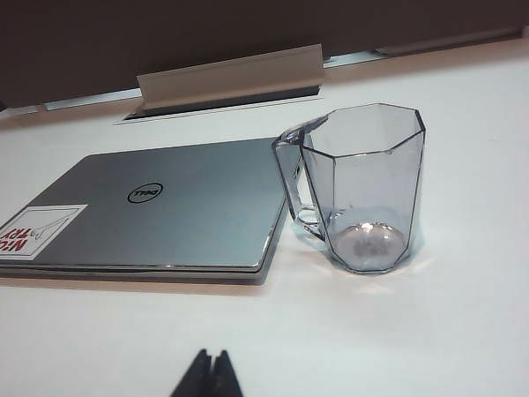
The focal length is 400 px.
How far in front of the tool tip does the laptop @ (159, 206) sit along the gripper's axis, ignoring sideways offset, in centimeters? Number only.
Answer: 28.3
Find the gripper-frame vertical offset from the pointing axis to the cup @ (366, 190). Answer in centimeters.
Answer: 3.9 down
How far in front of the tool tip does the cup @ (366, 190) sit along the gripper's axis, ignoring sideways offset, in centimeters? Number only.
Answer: 16.1
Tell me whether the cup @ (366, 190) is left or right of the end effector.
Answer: right
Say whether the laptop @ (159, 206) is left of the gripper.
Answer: Yes.
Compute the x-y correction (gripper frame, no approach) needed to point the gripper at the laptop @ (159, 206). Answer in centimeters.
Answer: 9.1 to the left, 12.7 down
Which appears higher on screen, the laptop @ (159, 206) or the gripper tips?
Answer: The laptop @ (159, 206).
